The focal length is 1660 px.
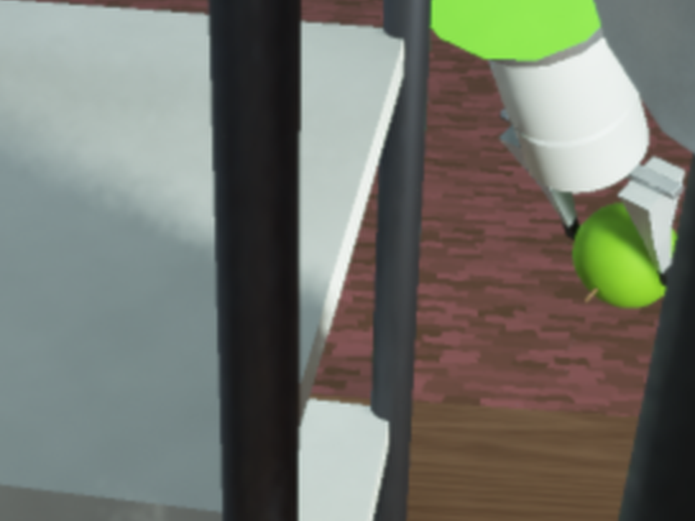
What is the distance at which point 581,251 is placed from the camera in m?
1.020

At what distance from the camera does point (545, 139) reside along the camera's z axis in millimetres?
900

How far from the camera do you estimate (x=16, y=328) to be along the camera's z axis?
1.686ft

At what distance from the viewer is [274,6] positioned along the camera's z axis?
354 mm
